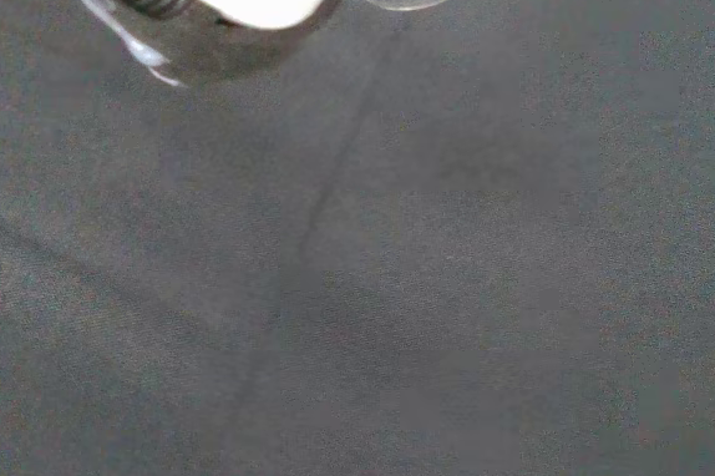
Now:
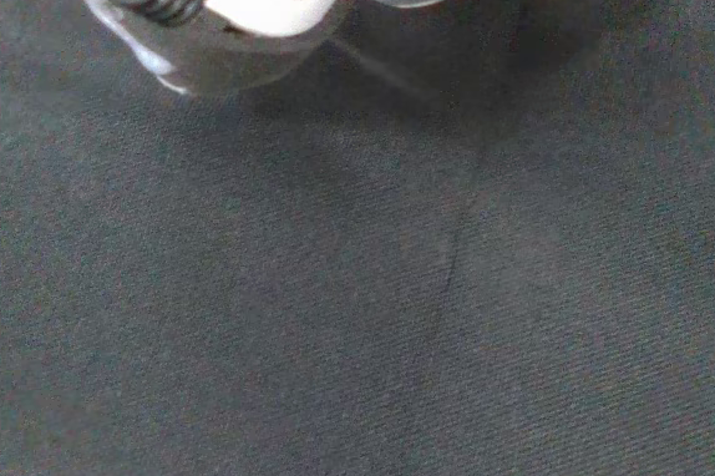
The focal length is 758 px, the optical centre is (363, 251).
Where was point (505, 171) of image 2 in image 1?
[285, 323]
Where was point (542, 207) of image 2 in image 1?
[303, 347]
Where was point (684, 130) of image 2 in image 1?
[392, 307]
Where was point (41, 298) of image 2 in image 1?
out of view
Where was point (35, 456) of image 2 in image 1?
out of view
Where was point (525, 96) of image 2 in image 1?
[304, 276]
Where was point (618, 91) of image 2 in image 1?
[359, 278]
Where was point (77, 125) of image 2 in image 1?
[17, 268]
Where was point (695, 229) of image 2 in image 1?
[387, 369]
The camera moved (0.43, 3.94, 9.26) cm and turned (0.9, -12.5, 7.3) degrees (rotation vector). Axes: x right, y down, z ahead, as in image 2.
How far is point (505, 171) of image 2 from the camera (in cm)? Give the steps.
In image 1: (285, 323)
Lens distortion: small
Corrected for the turn = (285, 323) rotated by (-0.9, 12.5, -7.3) degrees = (461, 334)
Parallax in y = 334 - 171 = 163 px
Pixels from centre = 334 - 251 = 83 px
Depth = (focal length * move down - pixels from centre * move ahead) / parallax = (758 * 3.94 - 83 * 9.26) / 163 = (2986.52 - 768.58) / 163 = 2217.94 / 163 = 13.6 cm
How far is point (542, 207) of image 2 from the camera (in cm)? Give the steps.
In image 1: (303, 347)
Lens distortion: small
Corrected for the turn = (303, 347) rotated by (-0.9, 12.5, -7.3) degrees = (482, 356)
Parallax in y = 356 - 207 = 149 px
Pixels from centre = 356 - 251 = 105 px
Depth = (focal length * move down - pixels from centre * move ahead) / parallax = (758 * 3.94 - 105 * 9.26) / 149 = (2986.52 - 972.3) / 149 = 2014.22 / 149 = 13.5 cm
